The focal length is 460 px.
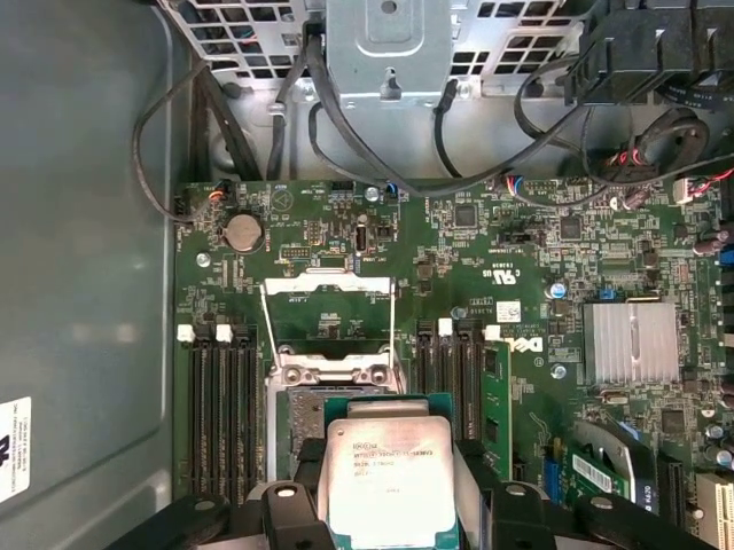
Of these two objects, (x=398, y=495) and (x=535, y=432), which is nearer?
(x=398, y=495)

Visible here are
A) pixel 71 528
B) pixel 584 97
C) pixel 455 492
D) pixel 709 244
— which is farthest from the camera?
pixel 709 244

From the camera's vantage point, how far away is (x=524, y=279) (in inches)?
9.83

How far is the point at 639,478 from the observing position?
17.6cm

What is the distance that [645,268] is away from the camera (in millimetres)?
248

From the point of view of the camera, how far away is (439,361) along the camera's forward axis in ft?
0.801

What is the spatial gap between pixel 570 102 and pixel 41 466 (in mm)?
258

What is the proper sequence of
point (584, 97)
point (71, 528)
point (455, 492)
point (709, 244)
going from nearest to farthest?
point (455, 492)
point (71, 528)
point (584, 97)
point (709, 244)

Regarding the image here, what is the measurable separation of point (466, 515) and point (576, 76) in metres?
0.184

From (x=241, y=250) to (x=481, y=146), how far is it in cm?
15.1

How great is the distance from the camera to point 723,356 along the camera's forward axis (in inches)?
9.61

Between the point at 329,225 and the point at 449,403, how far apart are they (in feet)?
0.414

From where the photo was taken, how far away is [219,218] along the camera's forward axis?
255 mm

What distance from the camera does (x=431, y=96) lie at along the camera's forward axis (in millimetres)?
176

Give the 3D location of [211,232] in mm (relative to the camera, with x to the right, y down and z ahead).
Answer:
(-86, -27, 255)

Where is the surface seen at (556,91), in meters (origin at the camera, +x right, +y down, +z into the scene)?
(0.115, -0.113, 0.271)

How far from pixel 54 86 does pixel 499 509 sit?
0.648 feet

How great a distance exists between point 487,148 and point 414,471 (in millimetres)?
192

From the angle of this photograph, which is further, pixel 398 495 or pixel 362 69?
pixel 362 69

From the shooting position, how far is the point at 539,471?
0.243 metres

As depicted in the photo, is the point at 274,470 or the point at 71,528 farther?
the point at 274,470

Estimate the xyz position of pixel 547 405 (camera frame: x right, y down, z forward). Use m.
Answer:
(0.099, 0.068, 0.245)

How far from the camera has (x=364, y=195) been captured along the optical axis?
255 mm
